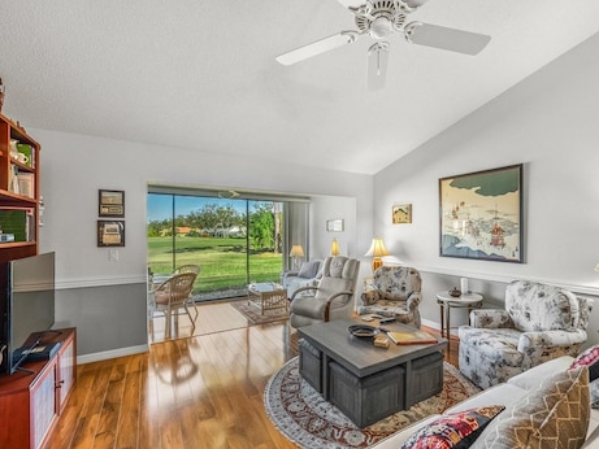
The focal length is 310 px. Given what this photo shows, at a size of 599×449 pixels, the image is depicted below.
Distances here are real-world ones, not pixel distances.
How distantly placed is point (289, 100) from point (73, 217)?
2423 mm

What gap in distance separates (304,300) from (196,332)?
4.90ft

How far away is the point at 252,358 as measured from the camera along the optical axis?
10.6 ft

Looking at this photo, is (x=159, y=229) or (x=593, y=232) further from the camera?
(x=159, y=229)

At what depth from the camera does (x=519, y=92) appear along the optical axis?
3114 millimetres

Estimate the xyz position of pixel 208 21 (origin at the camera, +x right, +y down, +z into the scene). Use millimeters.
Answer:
(-585, -1365, 2239)

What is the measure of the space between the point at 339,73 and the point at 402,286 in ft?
8.17

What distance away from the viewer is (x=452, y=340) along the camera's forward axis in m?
3.49

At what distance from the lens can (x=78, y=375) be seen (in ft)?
9.98

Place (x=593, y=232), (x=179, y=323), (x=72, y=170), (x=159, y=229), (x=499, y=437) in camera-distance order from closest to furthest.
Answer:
(x=499, y=437) → (x=593, y=232) → (x=72, y=170) → (x=179, y=323) → (x=159, y=229)

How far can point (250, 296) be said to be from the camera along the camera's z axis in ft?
18.6

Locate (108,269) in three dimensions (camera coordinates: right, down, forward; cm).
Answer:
(-195, 48, 346)

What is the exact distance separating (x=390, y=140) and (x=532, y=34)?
1.83 metres

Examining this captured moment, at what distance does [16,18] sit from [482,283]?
4545mm

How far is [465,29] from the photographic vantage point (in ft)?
7.83

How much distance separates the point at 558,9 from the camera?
90.7 inches

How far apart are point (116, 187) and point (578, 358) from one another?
4.12 m

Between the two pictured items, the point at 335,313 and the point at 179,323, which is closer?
the point at 335,313

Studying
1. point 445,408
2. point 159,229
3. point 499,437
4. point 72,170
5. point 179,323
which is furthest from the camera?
point 159,229

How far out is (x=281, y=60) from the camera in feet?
6.24

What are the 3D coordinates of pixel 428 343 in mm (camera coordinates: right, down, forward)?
(994, 909, 2199)

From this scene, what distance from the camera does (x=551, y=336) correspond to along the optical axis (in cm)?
207

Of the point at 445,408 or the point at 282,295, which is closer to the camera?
the point at 445,408
